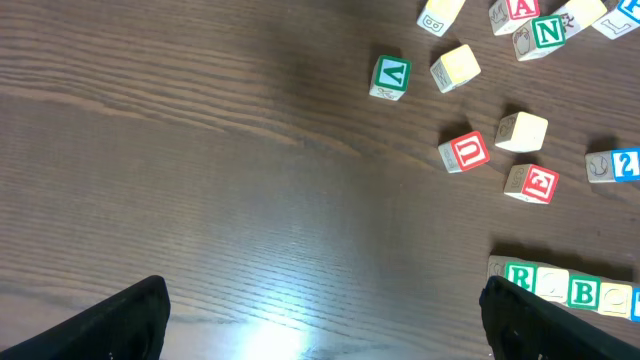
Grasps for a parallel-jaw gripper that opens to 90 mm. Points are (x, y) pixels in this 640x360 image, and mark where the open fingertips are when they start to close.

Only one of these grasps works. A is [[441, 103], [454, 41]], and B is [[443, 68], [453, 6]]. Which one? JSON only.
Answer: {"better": "A", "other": "finger_hits_object"}

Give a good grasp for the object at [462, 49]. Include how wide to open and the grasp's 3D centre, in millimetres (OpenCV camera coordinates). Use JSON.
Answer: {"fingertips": [[415, 85], [483, 59]], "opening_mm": 74, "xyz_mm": [127, -108, 323]}

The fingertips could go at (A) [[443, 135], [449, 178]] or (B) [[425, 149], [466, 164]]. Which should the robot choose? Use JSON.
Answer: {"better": "A", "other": "finger_hits_object"}

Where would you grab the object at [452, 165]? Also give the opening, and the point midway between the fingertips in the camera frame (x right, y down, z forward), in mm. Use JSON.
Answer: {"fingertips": [[449, 131], [471, 174]], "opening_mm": 47, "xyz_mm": [136, -28, 320]}

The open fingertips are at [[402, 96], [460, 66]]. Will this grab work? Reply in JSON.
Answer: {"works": false, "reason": "finger_hits_object"}

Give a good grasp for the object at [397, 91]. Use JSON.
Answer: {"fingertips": [[360, 76], [413, 87]]}

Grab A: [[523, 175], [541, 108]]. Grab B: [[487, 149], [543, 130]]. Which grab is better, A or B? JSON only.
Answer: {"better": "B", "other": "blocked"}

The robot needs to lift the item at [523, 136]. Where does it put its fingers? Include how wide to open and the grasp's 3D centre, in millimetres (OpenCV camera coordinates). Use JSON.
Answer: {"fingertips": [[499, 167], [519, 100]], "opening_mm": 71, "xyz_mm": [186, -47, 322]}

